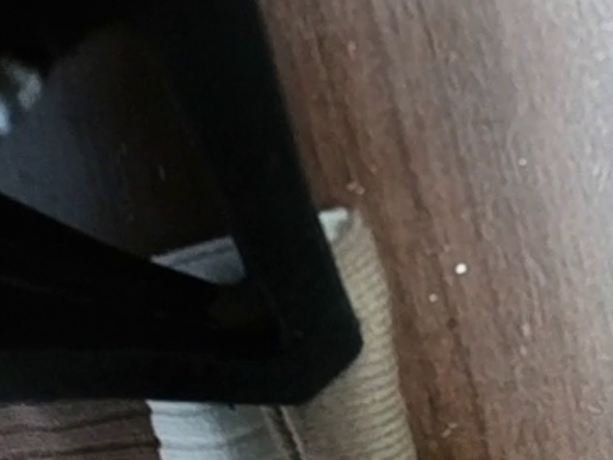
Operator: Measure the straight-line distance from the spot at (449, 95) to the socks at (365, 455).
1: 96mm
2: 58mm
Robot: 2
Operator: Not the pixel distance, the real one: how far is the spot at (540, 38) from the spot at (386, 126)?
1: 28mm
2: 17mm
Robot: 1
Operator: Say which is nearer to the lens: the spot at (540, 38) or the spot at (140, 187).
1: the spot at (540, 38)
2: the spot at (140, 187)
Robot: 1
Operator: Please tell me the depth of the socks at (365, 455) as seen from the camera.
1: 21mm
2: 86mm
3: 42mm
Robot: 2
